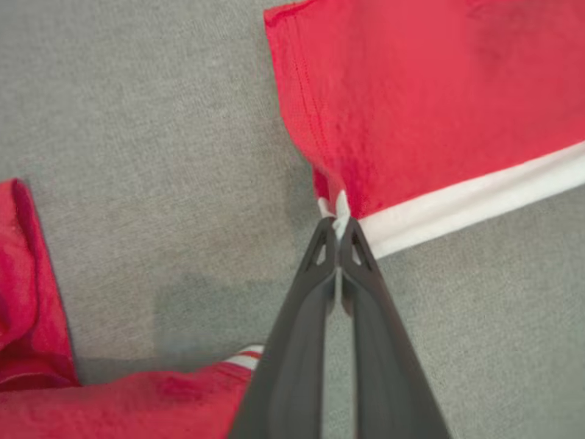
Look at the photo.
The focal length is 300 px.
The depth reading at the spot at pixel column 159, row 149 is 17.5 centimetres.
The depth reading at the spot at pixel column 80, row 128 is 17.6 centimetres.
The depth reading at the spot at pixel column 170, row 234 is 17.4 centimetres.
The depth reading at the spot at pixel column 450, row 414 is 18.0 centimetres.
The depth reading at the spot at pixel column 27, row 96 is 17.8 centimetres.
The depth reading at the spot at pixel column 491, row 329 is 17.8 centimetres.
